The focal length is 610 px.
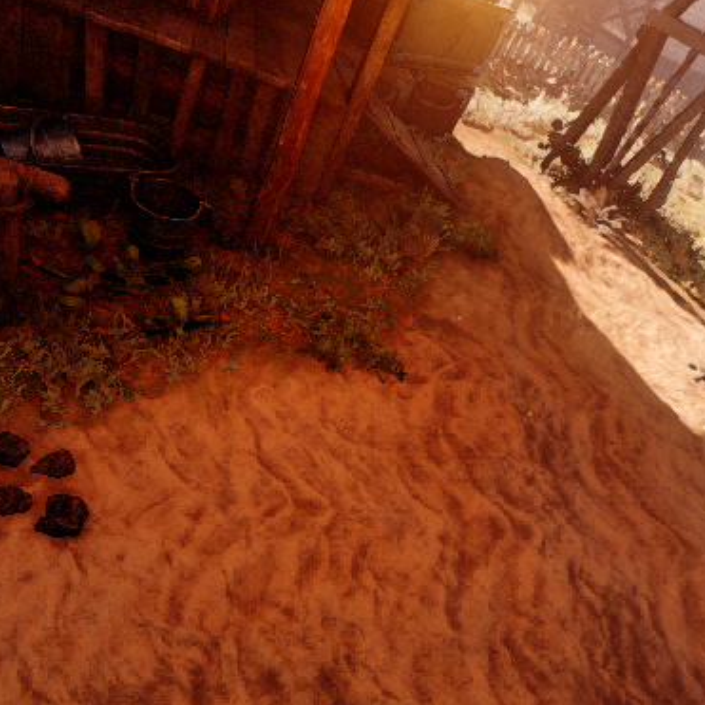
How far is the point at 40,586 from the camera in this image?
2.45m

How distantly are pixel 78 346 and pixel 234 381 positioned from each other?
0.89m

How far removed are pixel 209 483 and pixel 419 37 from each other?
603 cm

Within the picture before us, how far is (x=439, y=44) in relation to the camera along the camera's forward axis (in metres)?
7.36

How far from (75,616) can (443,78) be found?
724cm

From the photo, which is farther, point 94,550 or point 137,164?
point 137,164

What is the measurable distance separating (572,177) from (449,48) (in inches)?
122

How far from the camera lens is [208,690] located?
2.45 m

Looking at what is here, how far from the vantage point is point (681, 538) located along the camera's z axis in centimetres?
427

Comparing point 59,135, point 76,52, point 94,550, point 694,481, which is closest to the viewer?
point 94,550

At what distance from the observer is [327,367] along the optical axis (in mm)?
4092

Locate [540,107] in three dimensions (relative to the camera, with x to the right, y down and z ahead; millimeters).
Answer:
(3593, -4689, 11542)

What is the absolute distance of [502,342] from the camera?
17.0 feet

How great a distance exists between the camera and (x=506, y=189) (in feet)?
22.9

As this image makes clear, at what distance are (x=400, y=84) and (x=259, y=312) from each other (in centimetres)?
414

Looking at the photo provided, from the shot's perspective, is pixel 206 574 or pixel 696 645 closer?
pixel 206 574

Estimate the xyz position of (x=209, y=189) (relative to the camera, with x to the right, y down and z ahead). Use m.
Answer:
(-1.17, -1.34, 4.97)

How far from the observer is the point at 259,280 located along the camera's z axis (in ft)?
14.7

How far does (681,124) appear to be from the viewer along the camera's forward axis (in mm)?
7994

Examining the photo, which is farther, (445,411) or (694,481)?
(694,481)

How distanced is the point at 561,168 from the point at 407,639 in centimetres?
857

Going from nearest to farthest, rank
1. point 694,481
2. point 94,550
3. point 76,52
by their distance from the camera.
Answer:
point 94,550, point 76,52, point 694,481

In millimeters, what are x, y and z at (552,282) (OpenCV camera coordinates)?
(2099, -743, 6390)
